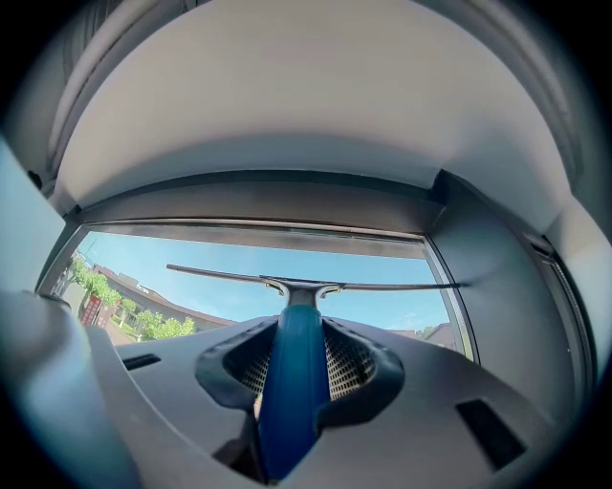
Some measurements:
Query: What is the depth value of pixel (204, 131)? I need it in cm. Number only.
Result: 16.5
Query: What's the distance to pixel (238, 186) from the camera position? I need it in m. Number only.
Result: 0.223
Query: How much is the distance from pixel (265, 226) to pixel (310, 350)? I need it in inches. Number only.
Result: 8.3
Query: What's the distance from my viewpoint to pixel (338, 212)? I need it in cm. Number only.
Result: 22.4
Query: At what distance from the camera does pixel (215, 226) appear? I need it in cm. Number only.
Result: 25.2
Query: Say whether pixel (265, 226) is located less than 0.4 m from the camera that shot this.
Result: Yes.
